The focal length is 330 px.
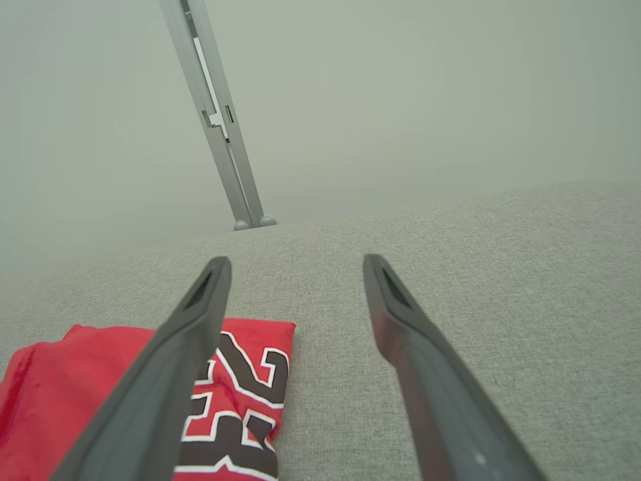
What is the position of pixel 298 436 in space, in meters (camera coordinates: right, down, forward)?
(-0.013, 0.116, 0.193)

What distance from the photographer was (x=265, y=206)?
0.780 meters

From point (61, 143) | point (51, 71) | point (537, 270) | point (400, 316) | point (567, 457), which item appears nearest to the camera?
point (400, 316)

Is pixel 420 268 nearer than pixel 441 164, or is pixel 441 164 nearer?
pixel 420 268

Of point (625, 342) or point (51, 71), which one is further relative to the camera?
point (51, 71)

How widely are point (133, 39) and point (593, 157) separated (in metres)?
0.966

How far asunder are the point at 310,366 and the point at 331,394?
2.6cm

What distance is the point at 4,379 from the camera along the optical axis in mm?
212

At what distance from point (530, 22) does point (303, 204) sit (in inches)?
21.25

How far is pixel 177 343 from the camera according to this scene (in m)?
0.071

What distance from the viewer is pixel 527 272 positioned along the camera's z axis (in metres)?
0.285

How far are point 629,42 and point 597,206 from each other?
499mm

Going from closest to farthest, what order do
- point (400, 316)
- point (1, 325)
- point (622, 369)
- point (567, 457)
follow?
point (400, 316), point (567, 457), point (622, 369), point (1, 325)

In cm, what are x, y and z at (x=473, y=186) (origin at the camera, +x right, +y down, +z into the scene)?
(33.3, -11.9, 75.9)

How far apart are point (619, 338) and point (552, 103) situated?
621mm

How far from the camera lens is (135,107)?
65.7cm

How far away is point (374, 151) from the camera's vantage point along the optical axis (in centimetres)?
71.7

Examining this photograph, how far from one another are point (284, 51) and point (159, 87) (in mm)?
266

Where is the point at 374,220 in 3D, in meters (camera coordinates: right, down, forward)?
(0.065, -0.025, 0.414)

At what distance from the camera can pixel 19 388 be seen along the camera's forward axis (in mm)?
205

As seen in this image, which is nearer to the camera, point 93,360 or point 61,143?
point 93,360

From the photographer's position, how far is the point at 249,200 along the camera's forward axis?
30.42 inches

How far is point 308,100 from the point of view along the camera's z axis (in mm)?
661
